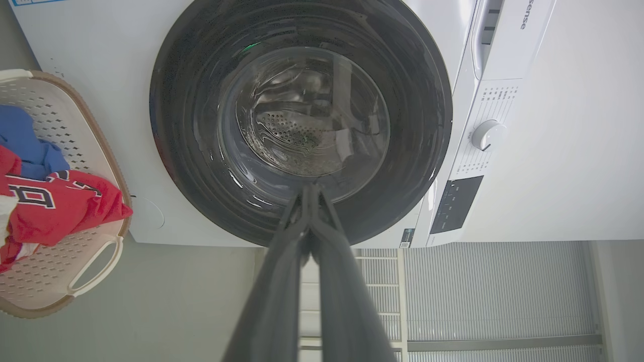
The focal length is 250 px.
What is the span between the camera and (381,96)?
0.400 metres

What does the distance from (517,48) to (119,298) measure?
39.27 inches

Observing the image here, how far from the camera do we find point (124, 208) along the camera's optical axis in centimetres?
45.0

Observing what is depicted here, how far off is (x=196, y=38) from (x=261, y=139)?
20.9 centimetres

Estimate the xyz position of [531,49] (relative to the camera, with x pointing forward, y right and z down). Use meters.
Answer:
(0.380, 0.343, -0.203)

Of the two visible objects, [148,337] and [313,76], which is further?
[148,337]

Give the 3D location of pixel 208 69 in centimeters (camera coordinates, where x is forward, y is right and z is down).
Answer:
(37.1, -16.7, -15.9)

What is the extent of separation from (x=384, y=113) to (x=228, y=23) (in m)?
0.271

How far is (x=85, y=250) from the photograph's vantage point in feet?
1.331

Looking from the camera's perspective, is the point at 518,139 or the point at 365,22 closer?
the point at 365,22

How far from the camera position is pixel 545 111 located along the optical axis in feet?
1.484

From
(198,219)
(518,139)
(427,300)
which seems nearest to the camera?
(518,139)

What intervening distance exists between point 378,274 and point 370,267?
0.281 feet

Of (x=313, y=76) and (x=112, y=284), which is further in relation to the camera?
(x=112, y=284)

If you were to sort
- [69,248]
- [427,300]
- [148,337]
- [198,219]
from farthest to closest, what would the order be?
[427,300] > [148,337] > [198,219] > [69,248]

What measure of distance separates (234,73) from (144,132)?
21.5 cm

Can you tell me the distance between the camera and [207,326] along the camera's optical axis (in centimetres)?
106.4

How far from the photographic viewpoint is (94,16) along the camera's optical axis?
0.353 metres

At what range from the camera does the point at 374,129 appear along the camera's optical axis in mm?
446

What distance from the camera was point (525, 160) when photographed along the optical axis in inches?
20.12

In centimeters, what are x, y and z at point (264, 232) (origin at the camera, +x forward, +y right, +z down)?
(51.3, -11.3, 12.0)

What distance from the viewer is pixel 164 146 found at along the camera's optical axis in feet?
1.378

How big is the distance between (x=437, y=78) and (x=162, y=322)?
99.9 centimetres
